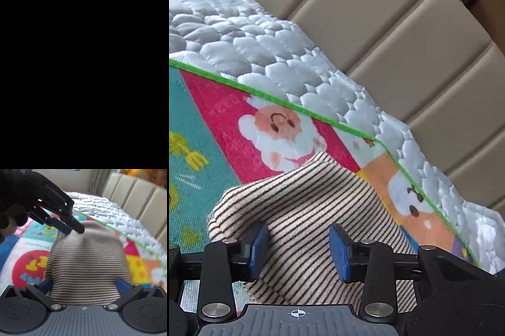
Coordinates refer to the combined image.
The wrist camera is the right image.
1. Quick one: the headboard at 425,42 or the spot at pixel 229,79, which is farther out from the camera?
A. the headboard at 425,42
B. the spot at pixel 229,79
A
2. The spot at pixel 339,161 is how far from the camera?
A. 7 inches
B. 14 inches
B
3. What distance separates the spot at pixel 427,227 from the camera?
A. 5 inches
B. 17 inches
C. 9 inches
B
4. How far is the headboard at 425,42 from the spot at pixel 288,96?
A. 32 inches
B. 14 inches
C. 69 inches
B
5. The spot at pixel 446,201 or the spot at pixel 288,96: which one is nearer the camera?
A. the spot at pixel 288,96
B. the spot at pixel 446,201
A
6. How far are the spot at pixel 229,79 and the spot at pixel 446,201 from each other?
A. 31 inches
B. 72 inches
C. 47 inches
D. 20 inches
D
